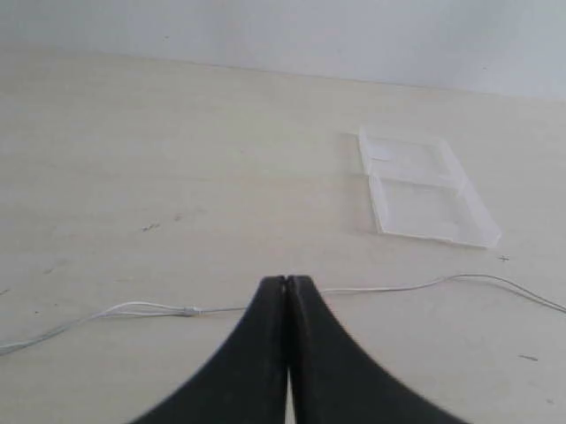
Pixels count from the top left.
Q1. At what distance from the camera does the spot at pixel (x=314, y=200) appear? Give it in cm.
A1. The spot at pixel (x=314, y=200) sits about 43.7 cm away.

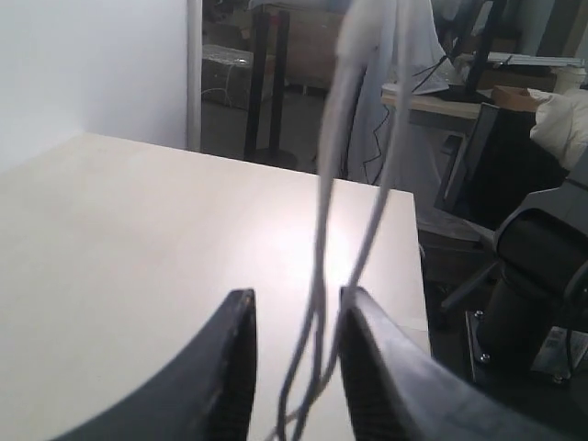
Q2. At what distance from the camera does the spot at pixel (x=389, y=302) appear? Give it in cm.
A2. The spot at pixel (x=389, y=302) sits about 58.4 cm away.

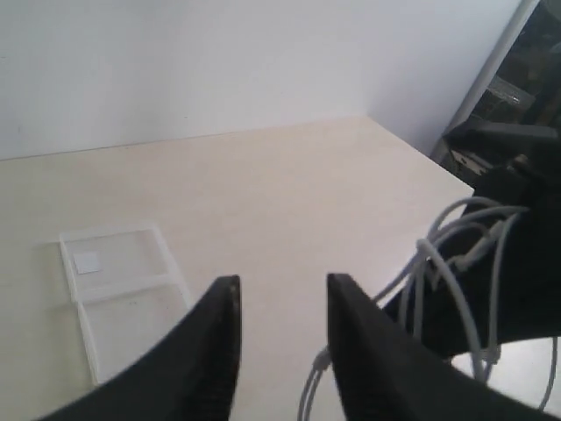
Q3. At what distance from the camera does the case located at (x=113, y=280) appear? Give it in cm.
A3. The case located at (x=113, y=280) sits about 48.6 cm away.

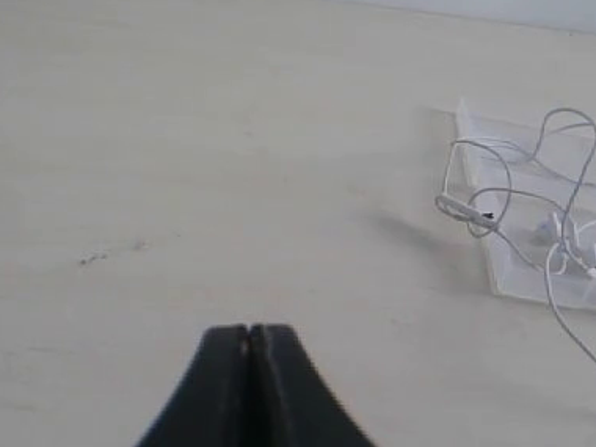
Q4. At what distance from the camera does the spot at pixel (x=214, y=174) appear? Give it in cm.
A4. The spot at pixel (x=214, y=174) sits about 44.6 cm away.

